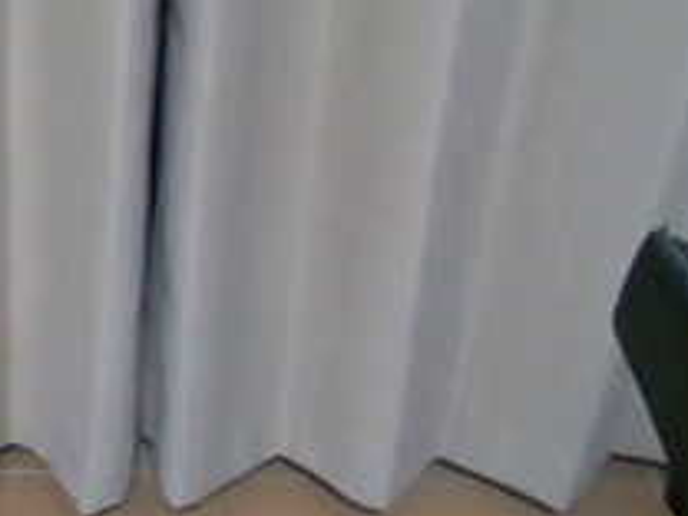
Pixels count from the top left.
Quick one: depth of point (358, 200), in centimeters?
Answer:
About 94.3 centimeters.
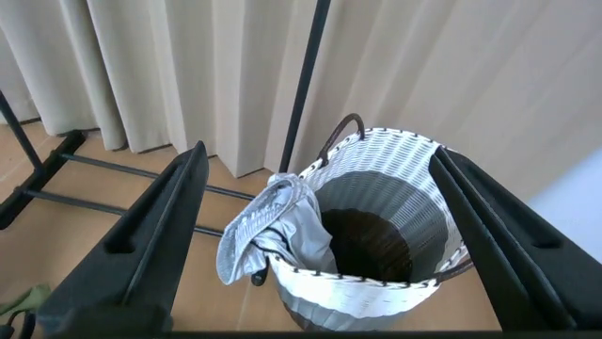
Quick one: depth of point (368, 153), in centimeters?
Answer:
About 75.5 centimeters.
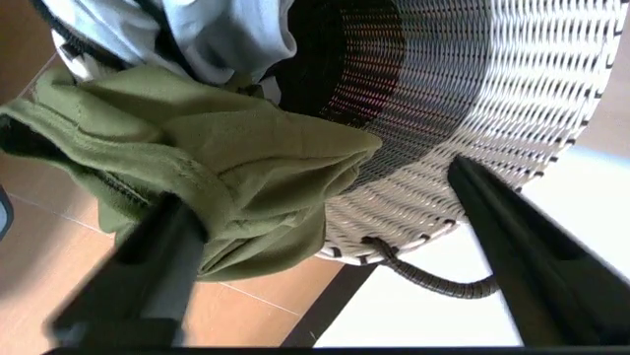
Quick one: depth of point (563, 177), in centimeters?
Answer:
About 74.1 centimeters.
